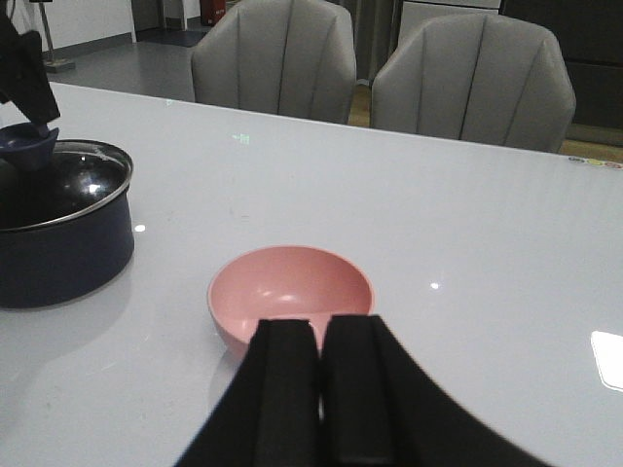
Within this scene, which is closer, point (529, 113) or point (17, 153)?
point (17, 153)

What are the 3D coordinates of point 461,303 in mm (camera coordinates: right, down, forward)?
(153, 81, 480)

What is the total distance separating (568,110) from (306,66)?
2.208 ft

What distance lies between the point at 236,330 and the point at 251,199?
0.27 meters

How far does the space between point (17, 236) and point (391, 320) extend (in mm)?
332

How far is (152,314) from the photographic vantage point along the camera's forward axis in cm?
44.3

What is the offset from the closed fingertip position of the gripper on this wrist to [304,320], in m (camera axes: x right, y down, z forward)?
(-0.004, -0.010, -0.008)

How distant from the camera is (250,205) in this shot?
0.63m

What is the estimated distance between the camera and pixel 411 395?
0.08m

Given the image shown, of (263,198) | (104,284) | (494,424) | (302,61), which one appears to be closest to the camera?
(494,424)

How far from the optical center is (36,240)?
0.40m

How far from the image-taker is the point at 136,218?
0.59 m

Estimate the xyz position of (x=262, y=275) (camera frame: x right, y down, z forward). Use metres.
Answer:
(-0.042, 0.049, 0.439)

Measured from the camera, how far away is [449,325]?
1.480 ft

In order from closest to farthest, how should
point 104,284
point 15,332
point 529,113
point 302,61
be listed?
point 15,332 → point 104,284 → point 529,113 → point 302,61

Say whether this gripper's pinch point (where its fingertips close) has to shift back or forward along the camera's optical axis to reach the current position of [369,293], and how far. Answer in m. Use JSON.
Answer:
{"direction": "forward", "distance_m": 0.281}

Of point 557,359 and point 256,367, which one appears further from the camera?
point 557,359

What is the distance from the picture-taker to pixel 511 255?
1.839 ft

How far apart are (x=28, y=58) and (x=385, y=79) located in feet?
3.10

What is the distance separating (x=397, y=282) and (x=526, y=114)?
853 mm

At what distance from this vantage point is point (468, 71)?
1237 millimetres

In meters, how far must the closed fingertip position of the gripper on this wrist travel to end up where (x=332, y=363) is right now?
0.03

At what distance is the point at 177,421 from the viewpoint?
13.74 inches

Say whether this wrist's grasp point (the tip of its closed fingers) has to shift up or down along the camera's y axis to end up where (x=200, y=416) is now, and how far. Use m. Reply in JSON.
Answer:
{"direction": "down", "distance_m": 0.110}

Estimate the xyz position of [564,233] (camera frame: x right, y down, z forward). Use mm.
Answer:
(322, 15, 609)

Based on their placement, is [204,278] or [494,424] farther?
[204,278]

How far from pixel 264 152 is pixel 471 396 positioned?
0.52 metres
